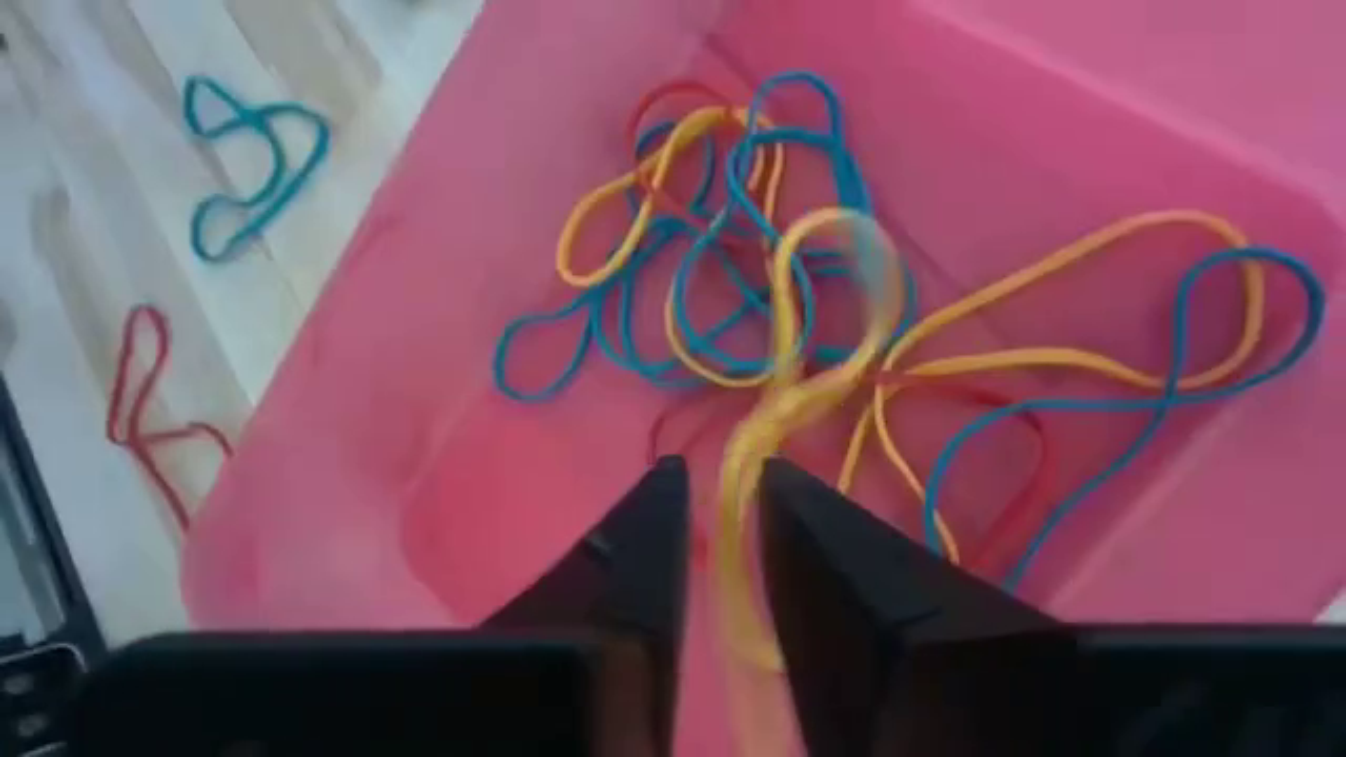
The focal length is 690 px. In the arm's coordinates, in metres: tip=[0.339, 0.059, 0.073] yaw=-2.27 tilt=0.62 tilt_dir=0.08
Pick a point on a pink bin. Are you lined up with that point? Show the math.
Pink bin: pixel (1054, 114)
Going straight down, the gripper lands at: (846, 465)
Error right in the picture ≈ 0.052 m
Error up in the picture ≈ 0.086 m
Picture right, in the arm's axes = (cos(yaw), sin(yaw)) = (cos(-2.27), sin(-2.27)) = (-0.644, -0.765)
Picture up, in the arm's axes = (-sin(yaw), cos(yaw)) = (0.765, -0.644)
Move = error right · picture right + error up · picture up = 0.052 · (-0.644, -0.765) + 0.086 · (0.765, -0.644) = (0.032, -0.095) m
Target = tip + move = (0.339, 0.059) + (0.032, -0.095) = (0.371, -0.036) m
Distance to move = √(0.032² + (-0.095)²) = 0.100 m
Lined up (within 0.02 m)? 0.100 ≥ 0.02, so no
